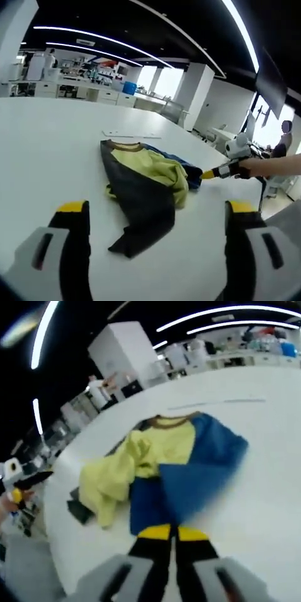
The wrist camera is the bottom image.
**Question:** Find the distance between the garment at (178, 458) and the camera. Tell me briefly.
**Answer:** The distance from the camera to the garment at (178, 458) is 19.4 centimeters.

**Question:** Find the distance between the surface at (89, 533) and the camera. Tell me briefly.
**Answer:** The distance from the camera to the surface at (89, 533) is 19.3 centimeters.

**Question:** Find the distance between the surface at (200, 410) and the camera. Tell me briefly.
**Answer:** The distance from the camera to the surface at (200, 410) is 31.6 centimeters.

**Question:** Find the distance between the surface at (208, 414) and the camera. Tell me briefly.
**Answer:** The distance from the camera to the surface at (208, 414) is 26.2 centimeters.

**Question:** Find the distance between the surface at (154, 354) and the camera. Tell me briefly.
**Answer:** The distance from the camera to the surface at (154, 354) is 264.7 centimeters.

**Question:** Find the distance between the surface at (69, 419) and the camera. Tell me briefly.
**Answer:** The distance from the camera to the surface at (69, 419) is 504.2 centimeters.

